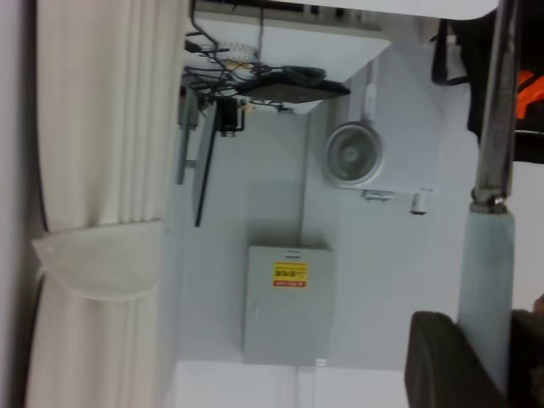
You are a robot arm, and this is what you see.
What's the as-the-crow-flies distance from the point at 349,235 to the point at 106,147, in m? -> 2.62 m
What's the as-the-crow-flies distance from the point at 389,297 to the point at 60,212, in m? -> 2.82 m
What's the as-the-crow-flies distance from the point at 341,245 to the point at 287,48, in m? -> 2.07 m
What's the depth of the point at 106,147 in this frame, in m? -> 0.69 m
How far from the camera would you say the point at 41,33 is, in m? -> 0.63 m
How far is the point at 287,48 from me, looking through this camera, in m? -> 1.26 m
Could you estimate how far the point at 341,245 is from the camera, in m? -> 3.20 m
